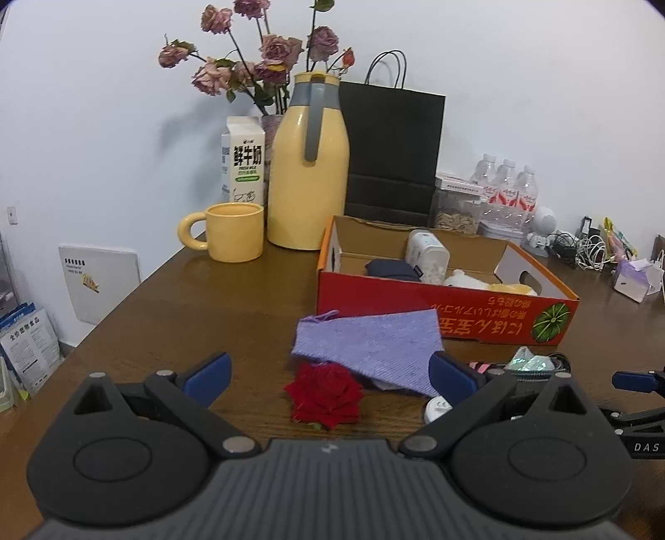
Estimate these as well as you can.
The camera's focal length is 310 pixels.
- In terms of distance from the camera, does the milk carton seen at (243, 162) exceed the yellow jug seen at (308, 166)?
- Yes
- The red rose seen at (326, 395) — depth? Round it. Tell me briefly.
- It's about 0.21 m away.
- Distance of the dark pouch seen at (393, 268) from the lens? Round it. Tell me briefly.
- I'd say 0.42 m.
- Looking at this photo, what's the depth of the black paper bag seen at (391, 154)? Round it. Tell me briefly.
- Its depth is about 0.60 m.
